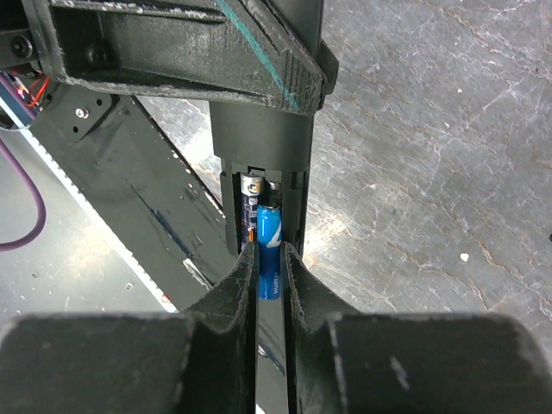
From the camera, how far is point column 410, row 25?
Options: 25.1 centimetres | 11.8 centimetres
25.1 centimetres

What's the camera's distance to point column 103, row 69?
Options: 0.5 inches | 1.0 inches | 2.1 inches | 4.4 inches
4.4 inches

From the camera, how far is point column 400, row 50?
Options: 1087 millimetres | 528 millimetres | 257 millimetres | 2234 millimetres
257 millimetres

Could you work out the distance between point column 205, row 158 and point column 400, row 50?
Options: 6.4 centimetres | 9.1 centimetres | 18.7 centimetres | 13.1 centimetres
18.7 centimetres

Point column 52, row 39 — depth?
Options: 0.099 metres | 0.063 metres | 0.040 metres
0.099 metres

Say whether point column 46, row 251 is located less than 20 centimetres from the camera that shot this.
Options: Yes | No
No

